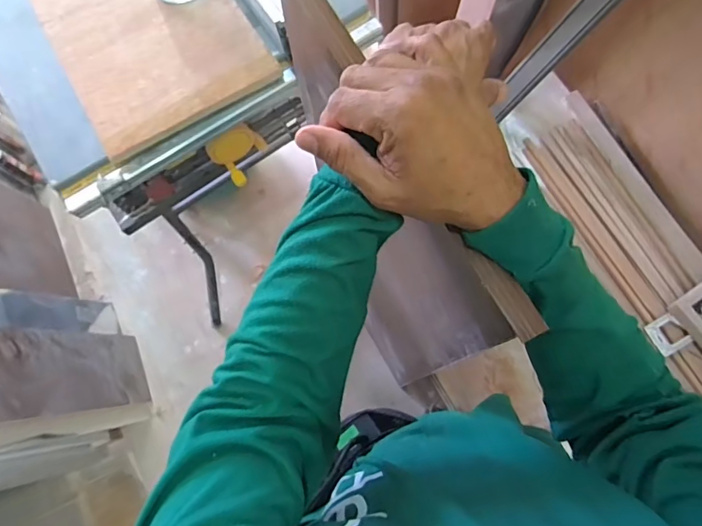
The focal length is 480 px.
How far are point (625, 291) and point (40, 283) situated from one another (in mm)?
1599

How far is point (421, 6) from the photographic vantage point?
1445mm

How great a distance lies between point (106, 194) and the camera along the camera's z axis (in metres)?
0.791

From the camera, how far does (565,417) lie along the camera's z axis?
15.81 inches

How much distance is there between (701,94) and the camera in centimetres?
81.1

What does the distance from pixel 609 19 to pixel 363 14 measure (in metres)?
0.509

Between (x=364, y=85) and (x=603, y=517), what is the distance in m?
0.310

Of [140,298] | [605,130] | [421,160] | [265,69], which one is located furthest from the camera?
[140,298]

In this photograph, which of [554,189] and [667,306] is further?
[554,189]

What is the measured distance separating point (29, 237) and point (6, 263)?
0.777ft

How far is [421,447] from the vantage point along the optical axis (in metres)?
0.456

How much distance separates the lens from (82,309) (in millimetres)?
1493

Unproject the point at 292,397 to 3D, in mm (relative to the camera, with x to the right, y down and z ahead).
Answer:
(-44, 103, 368)

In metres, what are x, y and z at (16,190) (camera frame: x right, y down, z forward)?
(-1.061, -0.232, 1.587)

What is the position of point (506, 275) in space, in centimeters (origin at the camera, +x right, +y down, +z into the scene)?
(11.2, 0.9, 33.7)

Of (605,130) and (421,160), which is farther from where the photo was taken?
(605,130)

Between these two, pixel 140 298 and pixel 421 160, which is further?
pixel 140 298

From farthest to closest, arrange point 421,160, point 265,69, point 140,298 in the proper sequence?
point 140,298 → point 265,69 → point 421,160

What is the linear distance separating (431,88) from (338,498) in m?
0.352

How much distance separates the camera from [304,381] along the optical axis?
14.64 inches

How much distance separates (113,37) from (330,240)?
2.281ft

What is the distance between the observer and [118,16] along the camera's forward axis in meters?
0.829

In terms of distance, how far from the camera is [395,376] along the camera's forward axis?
143.3 cm
